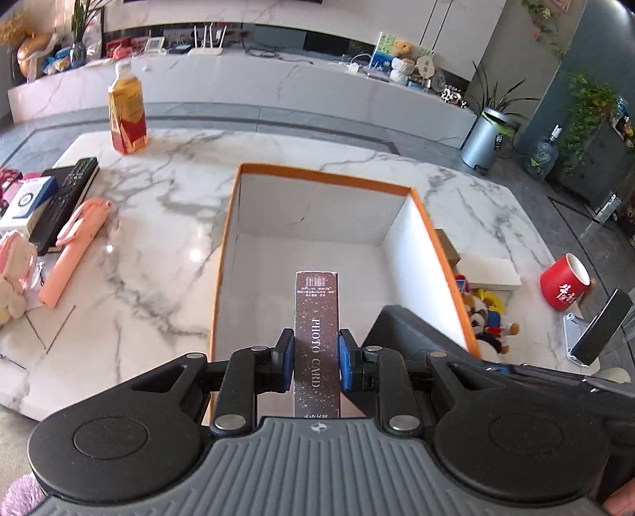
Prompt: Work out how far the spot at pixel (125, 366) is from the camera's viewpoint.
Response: It's about 0.252 metres away.

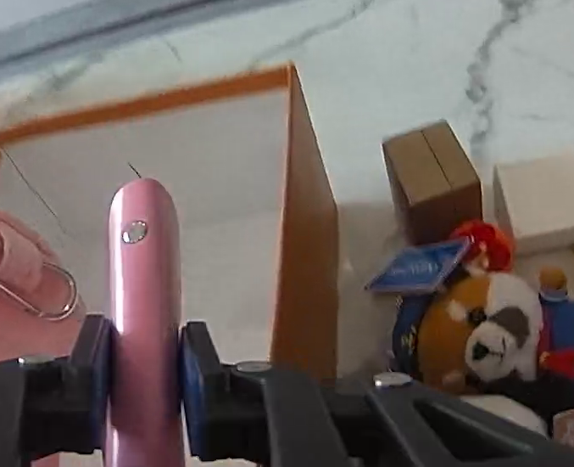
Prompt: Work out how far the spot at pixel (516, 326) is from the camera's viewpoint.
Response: It's about 0.278 metres away.

